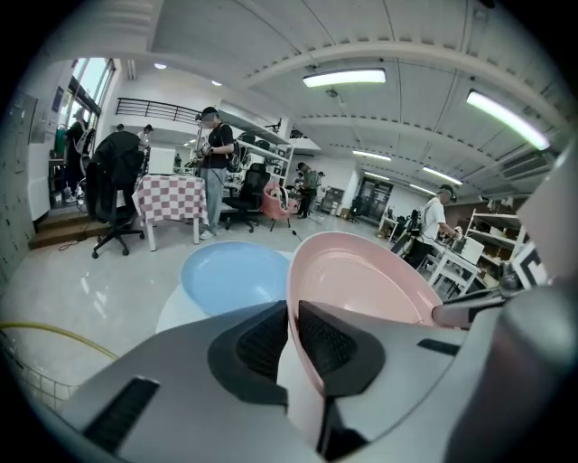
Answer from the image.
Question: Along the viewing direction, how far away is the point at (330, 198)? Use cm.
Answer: 562.9

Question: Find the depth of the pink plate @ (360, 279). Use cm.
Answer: 15.9

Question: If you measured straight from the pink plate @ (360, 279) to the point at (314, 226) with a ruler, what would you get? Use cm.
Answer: 325.9

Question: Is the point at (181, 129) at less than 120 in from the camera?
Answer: no

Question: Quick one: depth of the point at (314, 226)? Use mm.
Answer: 3370

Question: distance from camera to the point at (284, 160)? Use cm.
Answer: 289.2

